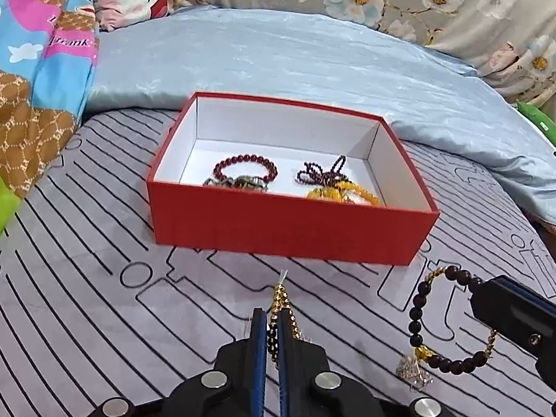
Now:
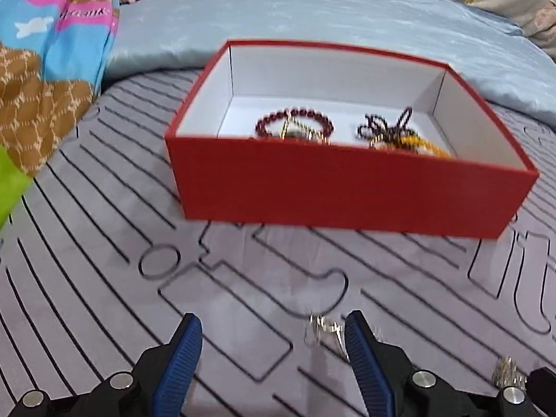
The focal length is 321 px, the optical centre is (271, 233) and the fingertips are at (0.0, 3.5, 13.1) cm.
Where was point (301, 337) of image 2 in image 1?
[242, 334]
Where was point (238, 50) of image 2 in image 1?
[203, 101]
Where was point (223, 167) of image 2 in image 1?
[188, 207]
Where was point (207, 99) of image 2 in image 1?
[176, 147]
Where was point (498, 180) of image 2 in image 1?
[406, 219]
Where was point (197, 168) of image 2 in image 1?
[167, 206]
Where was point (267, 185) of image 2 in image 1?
[219, 221]
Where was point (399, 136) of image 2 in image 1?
[333, 181]
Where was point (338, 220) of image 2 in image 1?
[274, 249]
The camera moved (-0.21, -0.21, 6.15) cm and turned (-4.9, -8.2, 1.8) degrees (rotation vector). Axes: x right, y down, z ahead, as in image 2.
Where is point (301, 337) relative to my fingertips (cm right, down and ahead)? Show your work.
Same point in image 1: (242, 334)
Lens distortion: small
Without the rotation = (242, 334) rotated by (4.9, 8.2, -1.8) degrees = (291, 304)
Shift in y = 304 - 337 = -33 px
Pixels from centre = 304 - 233 = 71 px
Depth = (focal length * move down - pixels from centre * move ahead) / shift = (321 * (-0.21) - 71 * 6.15) / (-33) = (-67.41 - 436.65) / (-33) = -504.06 / (-33) = 15.3 cm
Right of the camera: about 1.5 cm
Down from the camera: about 5.1 cm
From the fingertips = (right, down, depth) - fingertips = (1.5, 5.1, 15.3) - (0.0, 3.5, 13.1) = (1.5, 1.6, 2.2) cm
If I closed now, would that point be between the fingertips? no
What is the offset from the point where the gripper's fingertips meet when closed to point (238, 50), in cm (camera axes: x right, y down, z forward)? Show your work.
Same point in image 1: (203, 101)
Lens distortion: too large to triangulate
Depth by eye: about 27.7 cm
Right of the camera: about -3.2 cm
Down from the camera: about -18.0 cm
From the fingertips = (right, down, depth) - fingertips = (-3.2, -18.0, 27.7) - (0.0, 3.5, 13.1) = (-3.2, -21.5, 14.6) cm
If I closed now, would that point be between the fingertips? no
